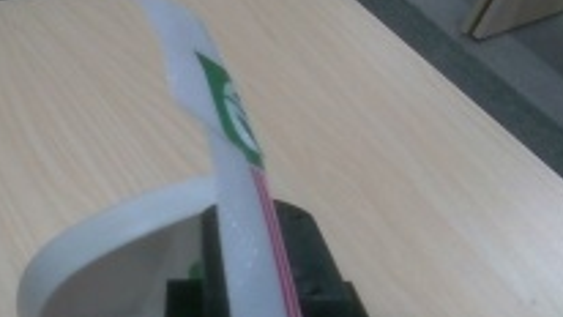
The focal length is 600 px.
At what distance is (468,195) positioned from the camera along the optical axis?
1.451 ft

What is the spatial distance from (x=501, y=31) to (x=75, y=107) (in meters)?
1.73

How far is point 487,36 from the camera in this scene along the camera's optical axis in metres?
1.88

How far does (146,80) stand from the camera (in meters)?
0.44

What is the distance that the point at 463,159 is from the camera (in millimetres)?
469

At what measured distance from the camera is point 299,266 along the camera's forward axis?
0.09 m

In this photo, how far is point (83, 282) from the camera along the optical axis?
5.35 inches

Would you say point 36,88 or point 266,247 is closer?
point 266,247

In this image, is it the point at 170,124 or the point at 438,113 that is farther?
the point at 438,113

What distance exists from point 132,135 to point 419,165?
20.8 centimetres

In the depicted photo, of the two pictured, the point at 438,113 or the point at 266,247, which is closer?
the point at 266,247

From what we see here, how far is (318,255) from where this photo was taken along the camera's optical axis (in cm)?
9.5

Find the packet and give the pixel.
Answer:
[239, 192]

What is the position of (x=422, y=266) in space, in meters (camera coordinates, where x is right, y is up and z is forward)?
(0.087, -0.069, 0.387)

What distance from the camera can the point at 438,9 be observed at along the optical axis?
193.1 cm

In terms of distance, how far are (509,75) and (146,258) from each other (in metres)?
1.78

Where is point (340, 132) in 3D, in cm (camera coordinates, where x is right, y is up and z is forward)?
(4.2, 1.8, 45.4)

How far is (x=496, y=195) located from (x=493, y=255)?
56 mm
